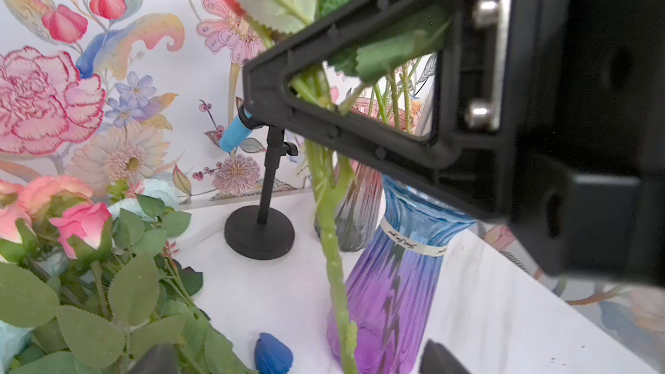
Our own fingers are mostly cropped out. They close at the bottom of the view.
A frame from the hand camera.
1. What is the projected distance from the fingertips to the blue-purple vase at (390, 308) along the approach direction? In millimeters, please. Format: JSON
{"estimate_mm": 175}
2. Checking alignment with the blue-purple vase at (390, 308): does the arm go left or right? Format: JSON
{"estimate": "right"}
